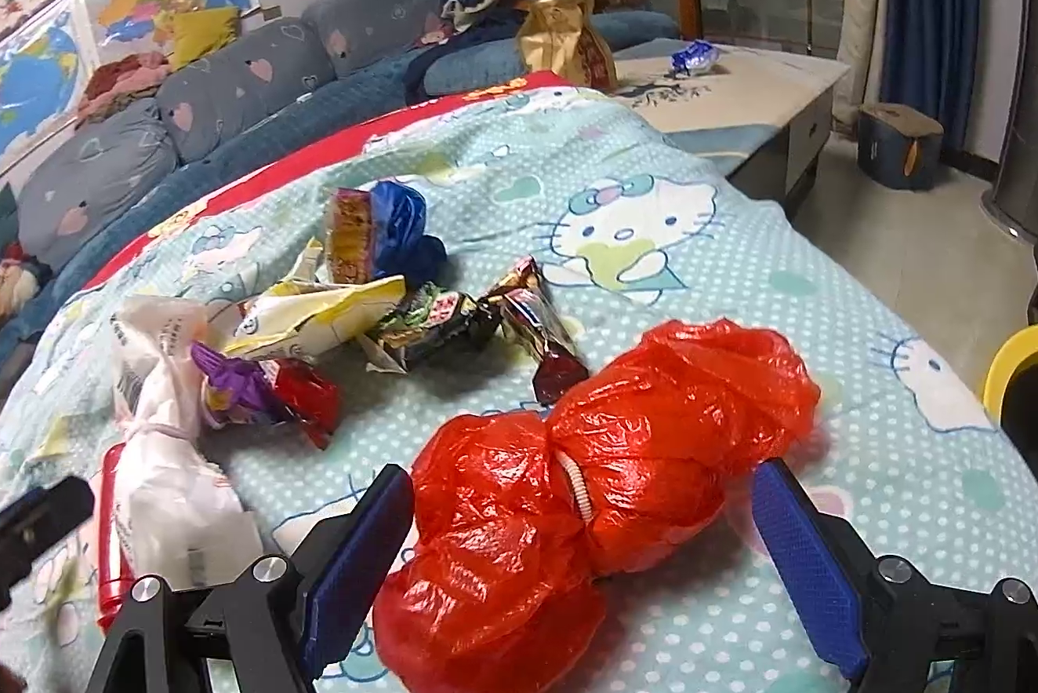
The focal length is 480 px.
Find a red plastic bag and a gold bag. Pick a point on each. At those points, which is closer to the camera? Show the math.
Red plastic bag: pixel (495, 608), depth ≈ 8.3 cm
Gold bag: pixel (557, 38), depth ≈ 84.7 cm
Comparison: 8.3 < 84.7
Closer to the camera: red plastic bag
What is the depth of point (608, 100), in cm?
39.5
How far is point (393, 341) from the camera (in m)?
0.177
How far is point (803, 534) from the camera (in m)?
0.081
